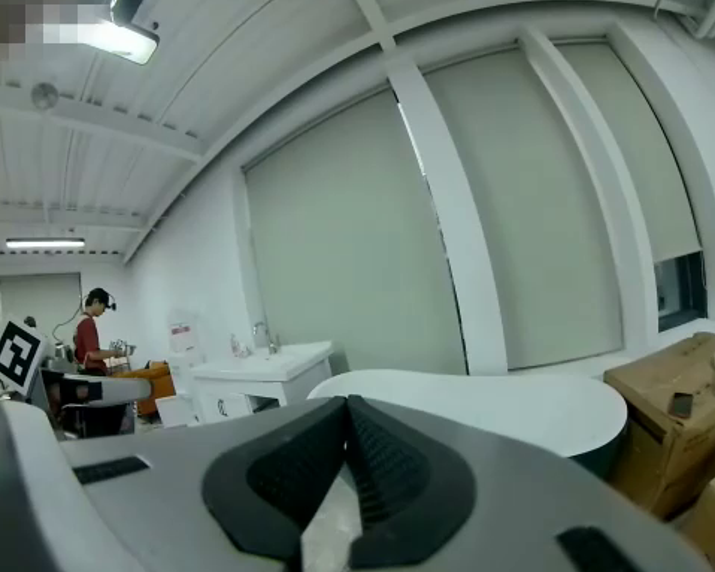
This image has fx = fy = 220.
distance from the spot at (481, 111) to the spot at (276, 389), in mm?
2005

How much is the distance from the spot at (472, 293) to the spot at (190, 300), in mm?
2668

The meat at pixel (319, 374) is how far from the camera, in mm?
not in the image

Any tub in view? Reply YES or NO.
YES

